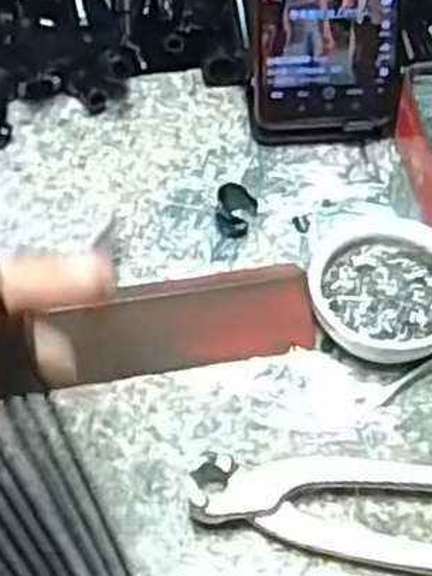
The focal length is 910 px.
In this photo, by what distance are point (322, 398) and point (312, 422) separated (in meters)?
0.012

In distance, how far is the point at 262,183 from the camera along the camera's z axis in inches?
19.40

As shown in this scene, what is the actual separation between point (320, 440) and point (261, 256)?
10.2cm

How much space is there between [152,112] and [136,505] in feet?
0.773

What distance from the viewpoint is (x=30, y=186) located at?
49.5cm

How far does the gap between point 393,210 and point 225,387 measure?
0.137 m

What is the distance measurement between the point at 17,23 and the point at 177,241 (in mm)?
180

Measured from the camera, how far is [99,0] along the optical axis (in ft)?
1.747

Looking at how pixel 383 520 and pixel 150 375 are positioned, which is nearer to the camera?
pixel 383 520

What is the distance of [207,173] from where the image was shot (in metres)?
0.497

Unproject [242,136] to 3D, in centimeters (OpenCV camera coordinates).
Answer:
(1.5, -8.7, 51.2)

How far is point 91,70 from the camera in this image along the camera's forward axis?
0.518 metres

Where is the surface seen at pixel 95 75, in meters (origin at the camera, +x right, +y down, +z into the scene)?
(-0.070, -0.123, 0.520)

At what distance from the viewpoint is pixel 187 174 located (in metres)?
0.496

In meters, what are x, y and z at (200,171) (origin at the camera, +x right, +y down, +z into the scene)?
(-0.009, -0.064, 0.498)

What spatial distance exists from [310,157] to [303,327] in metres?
0.121

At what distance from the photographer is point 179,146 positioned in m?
0.509

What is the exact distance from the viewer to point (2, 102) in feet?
1.724

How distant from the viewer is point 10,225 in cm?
47.7
